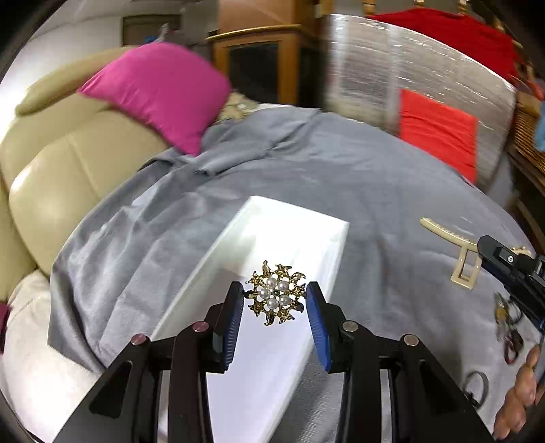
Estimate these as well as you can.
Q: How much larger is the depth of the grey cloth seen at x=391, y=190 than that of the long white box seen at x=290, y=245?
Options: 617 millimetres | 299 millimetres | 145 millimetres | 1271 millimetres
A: 145 millimetres
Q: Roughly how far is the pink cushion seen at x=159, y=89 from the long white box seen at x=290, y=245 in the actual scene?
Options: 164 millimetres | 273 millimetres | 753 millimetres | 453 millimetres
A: 453 millimetres
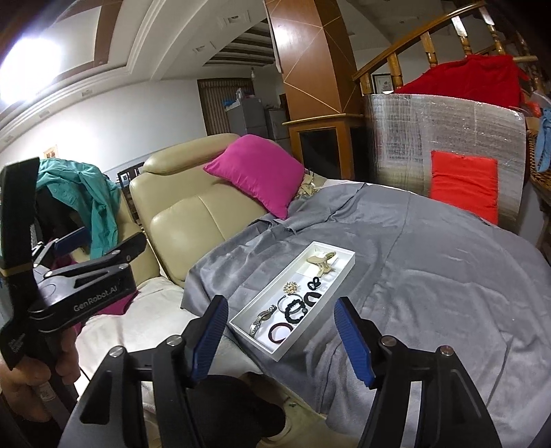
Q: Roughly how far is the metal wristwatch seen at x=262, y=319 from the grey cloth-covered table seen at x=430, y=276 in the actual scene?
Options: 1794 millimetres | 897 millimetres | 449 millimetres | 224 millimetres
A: 449 millimetres
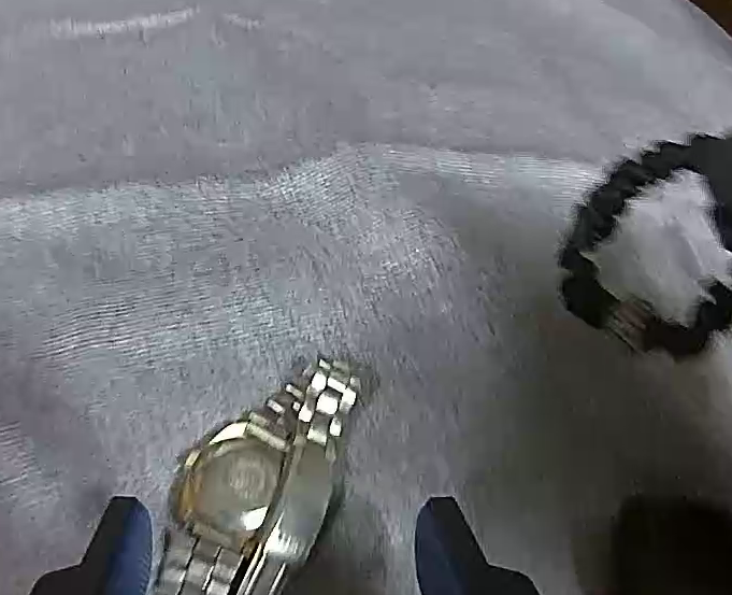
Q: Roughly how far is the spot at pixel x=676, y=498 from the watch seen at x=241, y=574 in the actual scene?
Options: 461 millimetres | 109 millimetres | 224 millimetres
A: 109 millimetres
